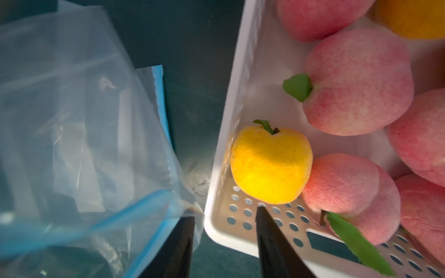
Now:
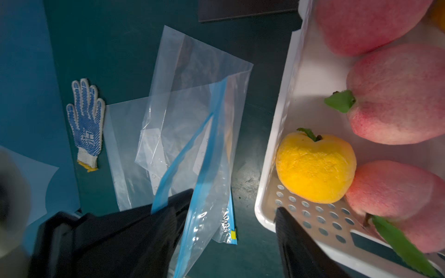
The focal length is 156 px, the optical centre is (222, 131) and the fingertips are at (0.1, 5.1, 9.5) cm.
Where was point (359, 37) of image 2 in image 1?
[319, 13]
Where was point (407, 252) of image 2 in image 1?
[361, 249]
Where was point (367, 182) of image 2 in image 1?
[323, 177]
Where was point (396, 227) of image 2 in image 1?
[350, 223]
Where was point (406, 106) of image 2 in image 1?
[363, 92]
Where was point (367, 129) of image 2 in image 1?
[325, 119]
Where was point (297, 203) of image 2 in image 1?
[254, 206]
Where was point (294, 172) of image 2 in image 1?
[250, 171]
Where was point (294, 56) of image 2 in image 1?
[249, 28]
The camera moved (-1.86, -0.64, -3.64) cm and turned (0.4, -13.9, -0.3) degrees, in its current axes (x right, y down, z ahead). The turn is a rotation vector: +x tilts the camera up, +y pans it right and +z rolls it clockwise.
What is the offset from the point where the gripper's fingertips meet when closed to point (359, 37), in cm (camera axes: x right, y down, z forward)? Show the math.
In image 1: (319, 13)
Lens distortion: small
Without the rotation = (319, 13) rotated by (-0.4, 13.9, 0.3) degrees = (382, -10)
Parallax in y = -10 - 37 = -47 px
Pixels from centre = -10 - 131 = -141 px
Depth = (focal length * move down - pixels from centre * move ahead) / parallax = (156 * (-0.64) - (-141) * (-3.64)) / (-47) = (-99.84 - 513.24) / (-47) = -613.08 / (-47) = 13.0 cm
Right of the camera ~ 11.5 cm
Down from the camera ~ -7.3 cm
From the fingertips = (right, down, depth) - fingertips = (11.5, -7.3, 13.0) - (0.1, 5.1, 9.5) = (11.4, -12.4, 3.5) cm
If I closed now, would that point be between the fingertips? no
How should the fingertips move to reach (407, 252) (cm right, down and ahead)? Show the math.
In image 1: (361, 249)
Lens distortion: small
Without the rotation = (361, 249) rotated by (-0.4, 13.9, 0.3) degrees = (450, 290)
Parallax in x = 450 - 407 = 43 px
Pixels from centre = 450 - 222 = 228 px
Depth = (focal length * move right - pixels from centre * move ahead) / parallax = (156 * (-1.86) - 228 * (-3.64)) / 43 = (-290.16 - (-829.92)) / 43 = 539.76 / 43 = 12.6 cm
Right of the camera ~ 14.9 cm
Down from the camera ~ 9.2 cm
From the fingertips = (right, down, depth) - fingertips = (14.9, 9.2, 12.6) - (0.1, 5.1, 9.5) = (14.8, 4.1, 3.1) cm
If I closed now, would that point be between the fingertips? no
